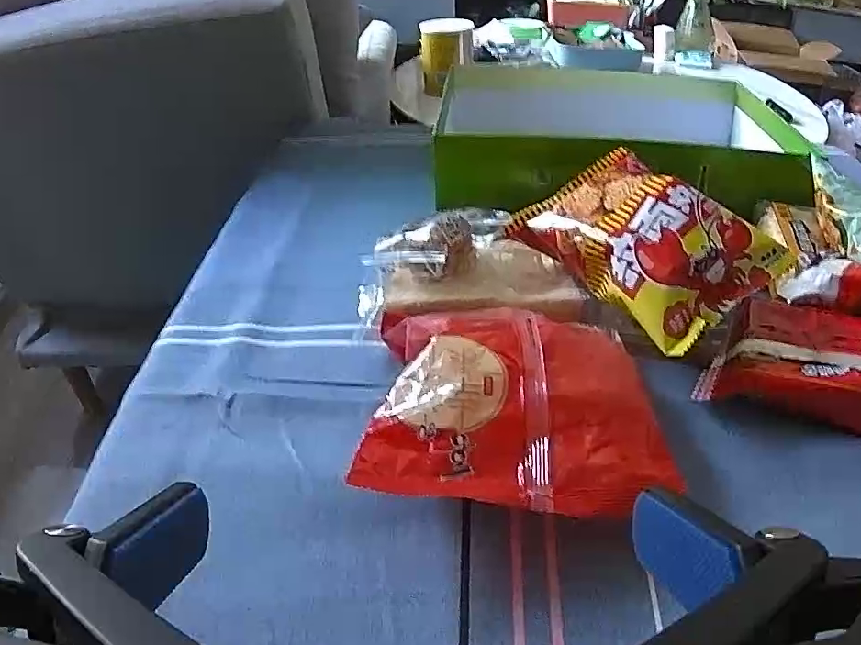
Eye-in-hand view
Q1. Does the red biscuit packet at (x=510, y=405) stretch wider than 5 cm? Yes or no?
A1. yes

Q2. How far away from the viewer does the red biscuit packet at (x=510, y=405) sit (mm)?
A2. The depth of the red biscuit packet at (x=510, y=405) is 275 mm.

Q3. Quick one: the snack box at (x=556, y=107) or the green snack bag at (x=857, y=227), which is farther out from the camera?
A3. For the green snack bag at (x=857, y=227) versus the snack box at (x=556, y=107), the deeper object is the snack box.

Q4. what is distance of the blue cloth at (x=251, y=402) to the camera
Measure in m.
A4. The blue cloth at (x=251, y=402) is at a depth of 0.34 m.

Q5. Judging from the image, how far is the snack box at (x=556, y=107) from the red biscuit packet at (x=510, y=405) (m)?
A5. The straight-line distance between the snack box at (x=556, y=107) and the red biscuit packet at (x=510, y=405) is 0.41 m.

